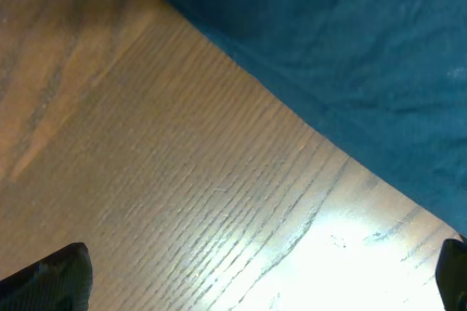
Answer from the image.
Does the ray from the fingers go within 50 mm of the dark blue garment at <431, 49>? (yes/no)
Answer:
no
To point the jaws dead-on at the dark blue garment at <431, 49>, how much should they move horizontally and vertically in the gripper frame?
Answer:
right 0.101 m, then up 0.034 m
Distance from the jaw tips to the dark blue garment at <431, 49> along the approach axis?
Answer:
around 0.143 m
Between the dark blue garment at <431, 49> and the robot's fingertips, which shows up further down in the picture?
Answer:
the robot's fingertips
